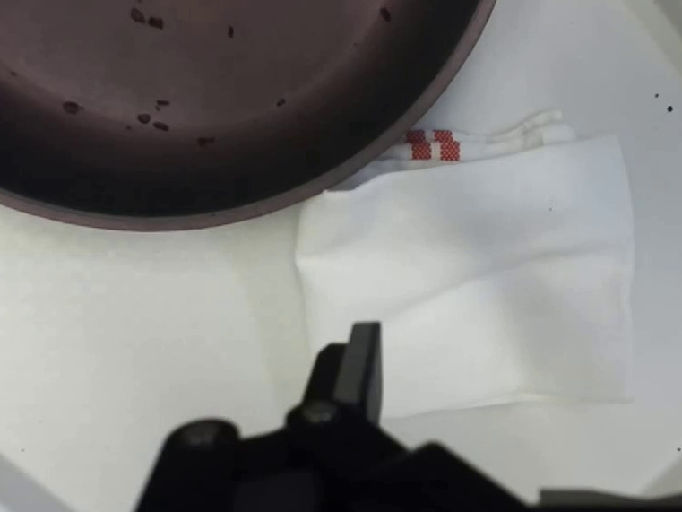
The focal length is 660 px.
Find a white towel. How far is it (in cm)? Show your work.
Location: (479, 282)
Opposite edges: (298, 278), (634, 253)
Span in the image = √((634 - 298)² + (278 - 253)²) = 337 px
Physical span ≈ 17.9 cm
Distance = focal length × physical span / span in the image = 660 × 17.9 / 337 = 35.1 cm
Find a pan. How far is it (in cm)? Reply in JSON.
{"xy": [220, 66], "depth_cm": 32.4}
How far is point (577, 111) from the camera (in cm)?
35.4
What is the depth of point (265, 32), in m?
0.323
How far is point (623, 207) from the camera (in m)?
0.342
